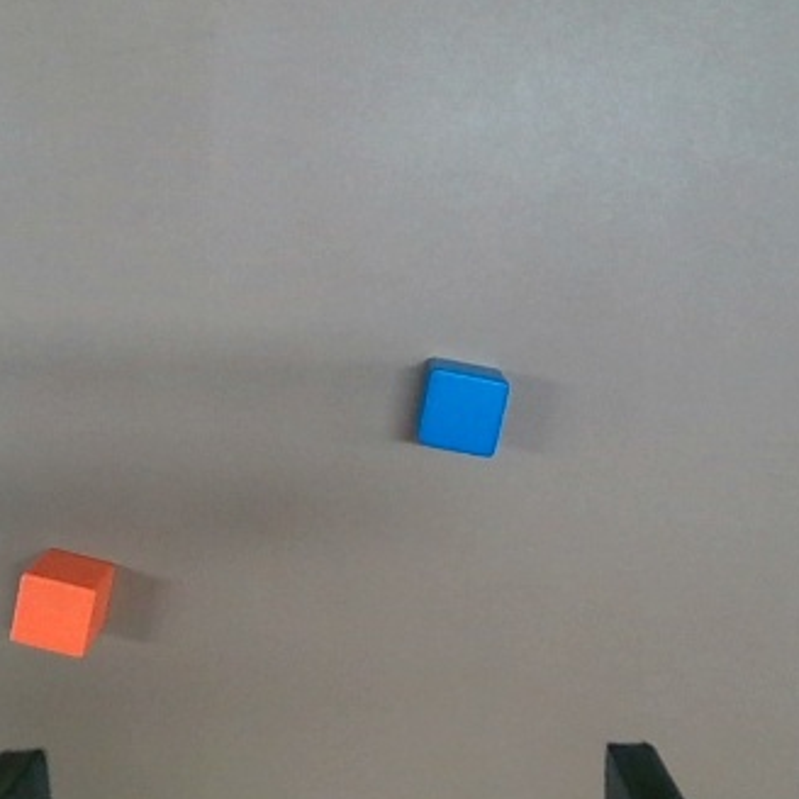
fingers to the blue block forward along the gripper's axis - 42.9 cm
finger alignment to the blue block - right: 6.0 cm / up: 2.4 cm
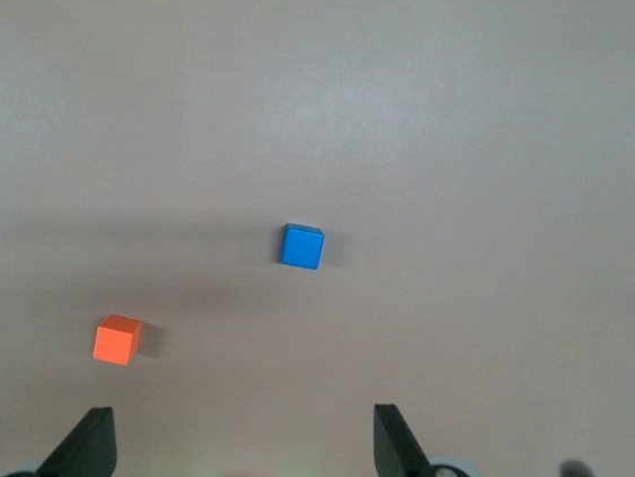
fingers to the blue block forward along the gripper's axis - 42.8 cm
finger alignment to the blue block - right: 5.7 cm / up: 2.7 cm
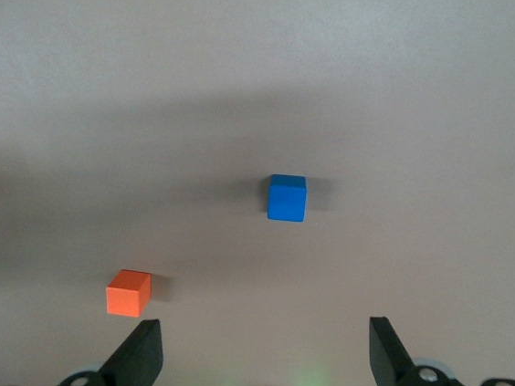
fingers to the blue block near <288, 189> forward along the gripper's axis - 31.0 cm
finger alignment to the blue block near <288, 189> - right: 1.3 cm / up: 3.1 cm
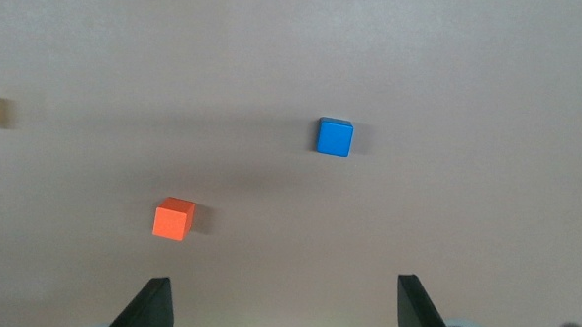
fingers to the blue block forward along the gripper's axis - 42.7 cm
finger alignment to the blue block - right: 5.2 cm / up: 2.7 cm
